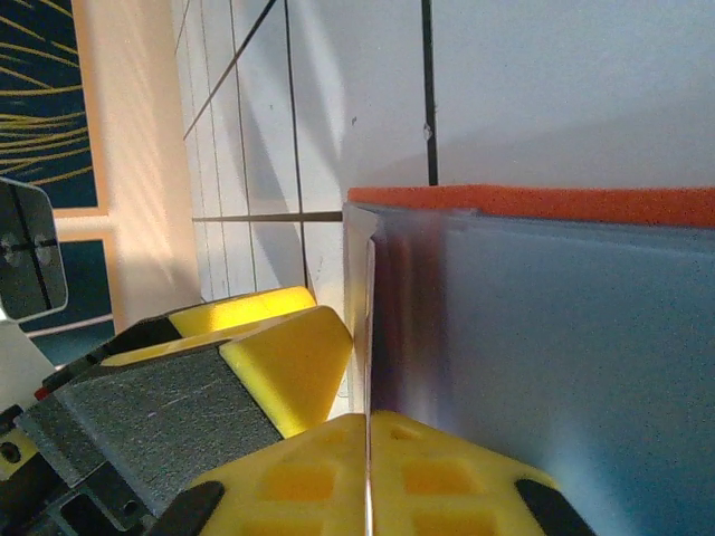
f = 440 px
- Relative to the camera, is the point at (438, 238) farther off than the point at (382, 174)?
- No
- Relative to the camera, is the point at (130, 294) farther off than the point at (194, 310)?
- Yes
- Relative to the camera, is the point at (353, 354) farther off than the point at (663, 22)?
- Yes
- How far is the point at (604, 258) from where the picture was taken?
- 67 millimeters
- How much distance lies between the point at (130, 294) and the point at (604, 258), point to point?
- 653 millimeters
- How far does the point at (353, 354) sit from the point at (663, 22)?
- 121 millimeters
